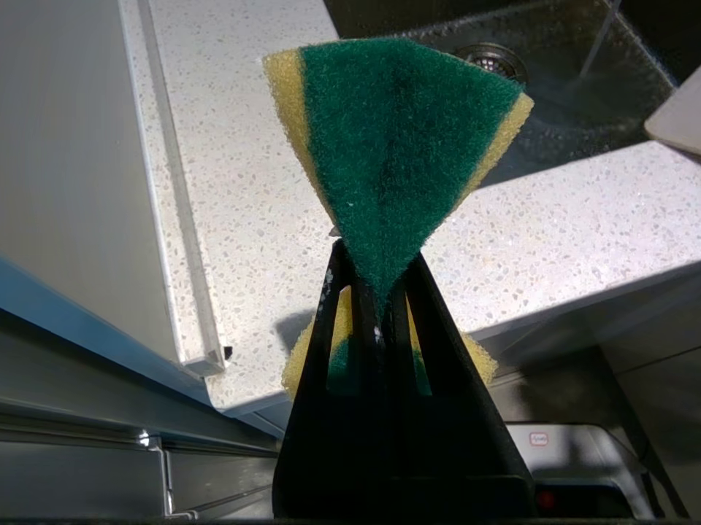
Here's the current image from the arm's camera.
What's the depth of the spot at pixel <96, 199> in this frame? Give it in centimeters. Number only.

20.7

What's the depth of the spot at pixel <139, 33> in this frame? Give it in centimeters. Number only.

36.2

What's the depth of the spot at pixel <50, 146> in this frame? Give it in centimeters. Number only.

17.7

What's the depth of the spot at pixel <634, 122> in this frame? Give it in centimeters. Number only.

64.1

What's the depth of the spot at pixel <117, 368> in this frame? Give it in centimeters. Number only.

25.5

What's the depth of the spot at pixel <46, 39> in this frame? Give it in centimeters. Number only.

20.5

